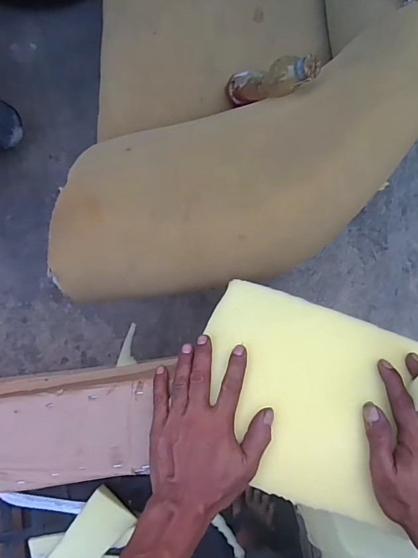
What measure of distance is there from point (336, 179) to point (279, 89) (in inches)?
7.88

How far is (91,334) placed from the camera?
1165mm

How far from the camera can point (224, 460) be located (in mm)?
378

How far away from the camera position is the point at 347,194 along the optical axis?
578 mm

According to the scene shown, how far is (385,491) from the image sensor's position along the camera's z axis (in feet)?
1.24

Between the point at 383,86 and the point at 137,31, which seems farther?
the point at 137,31

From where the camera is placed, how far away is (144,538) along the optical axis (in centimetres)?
33.8

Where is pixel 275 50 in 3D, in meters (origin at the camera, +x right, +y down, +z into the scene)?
(0.138, -0.477, 0.801)

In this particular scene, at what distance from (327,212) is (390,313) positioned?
0.75 metres

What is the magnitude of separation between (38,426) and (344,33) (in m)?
0.87

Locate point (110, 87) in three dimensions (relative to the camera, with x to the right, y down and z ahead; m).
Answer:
(-0.213, -0.414, 0.831)

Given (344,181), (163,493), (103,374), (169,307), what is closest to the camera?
(163,493)

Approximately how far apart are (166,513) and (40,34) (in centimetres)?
156.4

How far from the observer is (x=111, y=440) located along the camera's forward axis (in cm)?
44.0

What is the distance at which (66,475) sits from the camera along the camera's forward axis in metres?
0.44

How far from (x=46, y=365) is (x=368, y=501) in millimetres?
1039

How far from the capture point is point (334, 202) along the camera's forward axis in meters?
0.57

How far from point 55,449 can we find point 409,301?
1087mm

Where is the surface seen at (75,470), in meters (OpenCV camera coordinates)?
(-0.154, 0.221, 0.443)

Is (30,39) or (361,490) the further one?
(30,39)

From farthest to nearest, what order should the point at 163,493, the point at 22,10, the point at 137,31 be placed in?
the point at 22,10, the point at 137,31, the point at 163,493

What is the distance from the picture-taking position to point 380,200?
1.21 metres

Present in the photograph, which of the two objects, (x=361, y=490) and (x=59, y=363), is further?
(x=59, y=363)
